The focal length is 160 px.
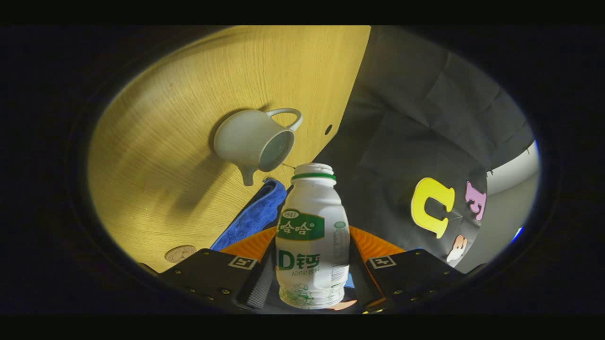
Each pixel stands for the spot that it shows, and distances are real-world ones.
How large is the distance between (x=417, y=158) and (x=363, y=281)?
728 mm

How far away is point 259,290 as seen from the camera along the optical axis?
6.8cm

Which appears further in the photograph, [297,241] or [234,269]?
[297,241]

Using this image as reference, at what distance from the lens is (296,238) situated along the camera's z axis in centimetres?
10.0

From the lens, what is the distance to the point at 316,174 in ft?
0.402

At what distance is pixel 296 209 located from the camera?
0.360 feet

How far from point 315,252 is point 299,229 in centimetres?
2.1

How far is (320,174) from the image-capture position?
0.403 ft

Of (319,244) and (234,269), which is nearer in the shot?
(234,269)

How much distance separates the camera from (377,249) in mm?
91

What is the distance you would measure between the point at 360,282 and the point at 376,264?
0.067ft

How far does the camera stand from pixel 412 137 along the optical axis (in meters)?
0.564

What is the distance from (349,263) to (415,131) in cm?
77.9

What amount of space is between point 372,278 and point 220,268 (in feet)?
0.267

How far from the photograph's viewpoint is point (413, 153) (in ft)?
1.844

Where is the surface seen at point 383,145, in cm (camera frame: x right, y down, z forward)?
(37.3, -20.1, 60.3)

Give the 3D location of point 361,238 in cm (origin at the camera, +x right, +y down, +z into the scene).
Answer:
(4.9, 4.8, 10.9)

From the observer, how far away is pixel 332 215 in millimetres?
108

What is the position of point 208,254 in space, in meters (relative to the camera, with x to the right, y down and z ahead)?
(-0.058, 0.050, 0.077)

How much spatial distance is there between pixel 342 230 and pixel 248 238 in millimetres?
73

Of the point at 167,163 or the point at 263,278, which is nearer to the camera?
the point at 263,278
